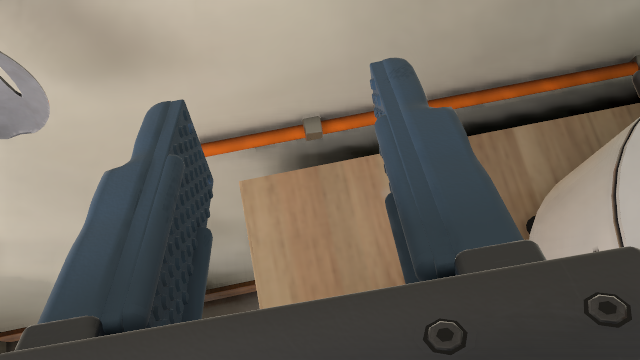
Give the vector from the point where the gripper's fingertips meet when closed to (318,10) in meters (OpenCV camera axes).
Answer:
(0.008, -0.105, 0.237)

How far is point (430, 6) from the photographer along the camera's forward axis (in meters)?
0.41

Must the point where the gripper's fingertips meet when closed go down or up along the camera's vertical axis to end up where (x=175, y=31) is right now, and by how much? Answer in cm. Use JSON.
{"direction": "up", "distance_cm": 8.7}

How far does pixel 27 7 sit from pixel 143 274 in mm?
300

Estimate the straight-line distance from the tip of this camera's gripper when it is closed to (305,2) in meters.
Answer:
0.25

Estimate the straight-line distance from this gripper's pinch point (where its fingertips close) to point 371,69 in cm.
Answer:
2.9

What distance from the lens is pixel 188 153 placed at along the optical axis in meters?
0.14

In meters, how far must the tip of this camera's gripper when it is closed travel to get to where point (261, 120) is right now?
0.39

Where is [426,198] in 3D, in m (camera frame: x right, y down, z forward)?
(0.019, 0.003, 0.096)

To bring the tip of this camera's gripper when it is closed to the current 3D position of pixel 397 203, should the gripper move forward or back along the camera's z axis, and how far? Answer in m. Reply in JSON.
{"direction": "back", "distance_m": 0.053}

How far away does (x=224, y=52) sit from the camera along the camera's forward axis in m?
0.41

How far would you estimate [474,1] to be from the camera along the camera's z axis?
41.8 cm

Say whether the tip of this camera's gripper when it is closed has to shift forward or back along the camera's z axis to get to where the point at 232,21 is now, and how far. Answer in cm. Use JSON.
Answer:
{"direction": "forward", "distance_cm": 22.8}

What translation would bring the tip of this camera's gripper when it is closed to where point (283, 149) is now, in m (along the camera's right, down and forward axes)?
(-0.031, -0.019, 0.460)

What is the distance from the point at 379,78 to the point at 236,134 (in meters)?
0.43

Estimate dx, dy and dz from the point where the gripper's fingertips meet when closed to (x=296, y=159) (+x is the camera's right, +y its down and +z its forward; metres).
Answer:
(-0.018, -0.009, 0.496)

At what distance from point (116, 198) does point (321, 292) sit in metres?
0.43

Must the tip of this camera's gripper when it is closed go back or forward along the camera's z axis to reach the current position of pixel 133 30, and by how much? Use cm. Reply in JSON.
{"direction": "forward", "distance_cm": 21.6}

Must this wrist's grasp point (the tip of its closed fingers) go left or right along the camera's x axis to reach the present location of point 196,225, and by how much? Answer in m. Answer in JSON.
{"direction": "left", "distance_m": 0.021}

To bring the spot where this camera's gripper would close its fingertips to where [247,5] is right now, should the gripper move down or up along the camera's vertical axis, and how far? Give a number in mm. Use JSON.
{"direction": "up", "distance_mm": 101}
